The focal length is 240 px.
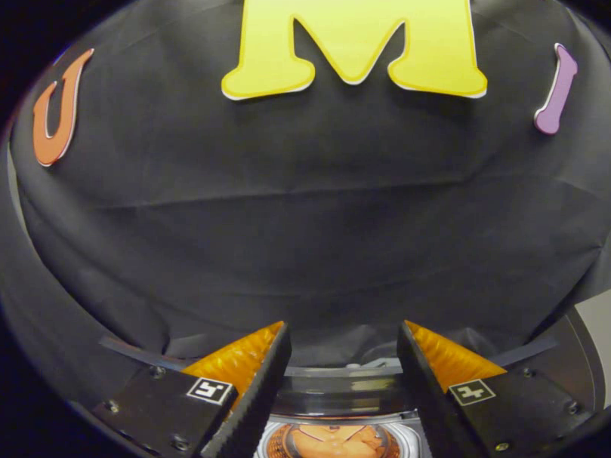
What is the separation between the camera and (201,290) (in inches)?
20.77

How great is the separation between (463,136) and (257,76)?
0.299m

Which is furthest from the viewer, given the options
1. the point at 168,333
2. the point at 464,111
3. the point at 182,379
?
the point at 168,333

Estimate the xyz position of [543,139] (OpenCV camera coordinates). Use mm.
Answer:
(439, -210, 258)

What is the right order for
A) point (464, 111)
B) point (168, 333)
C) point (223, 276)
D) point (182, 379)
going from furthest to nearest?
point (168, 333) > point (223, 276) > point (464, 111) > point (182, 379)

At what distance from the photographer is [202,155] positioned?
30.6 cm

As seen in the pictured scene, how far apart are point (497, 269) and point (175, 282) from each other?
2.714 feet

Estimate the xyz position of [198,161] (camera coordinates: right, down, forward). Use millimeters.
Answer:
(-158, -109, 314)

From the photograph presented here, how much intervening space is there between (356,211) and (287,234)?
121 millimetres

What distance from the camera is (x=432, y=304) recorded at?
0.580 metres

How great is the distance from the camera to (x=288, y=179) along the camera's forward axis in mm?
334

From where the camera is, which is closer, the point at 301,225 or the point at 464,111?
the point at 464,111

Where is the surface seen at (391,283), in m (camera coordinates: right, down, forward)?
(0.189, 0.140, 0.507)

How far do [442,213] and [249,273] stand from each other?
392mm

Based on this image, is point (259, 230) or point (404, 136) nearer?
point (404, 136)

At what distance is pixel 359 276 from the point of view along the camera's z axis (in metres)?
0.485

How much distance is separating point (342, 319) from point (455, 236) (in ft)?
1.254

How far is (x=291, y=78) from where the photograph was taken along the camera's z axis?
0.740ft

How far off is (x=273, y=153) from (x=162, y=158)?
177 mm

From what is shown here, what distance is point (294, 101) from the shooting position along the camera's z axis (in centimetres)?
25.7

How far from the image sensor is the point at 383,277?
489 millimetres

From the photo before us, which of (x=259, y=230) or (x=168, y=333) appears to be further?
(x=168, y=333)

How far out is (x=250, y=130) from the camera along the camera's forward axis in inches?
11.14
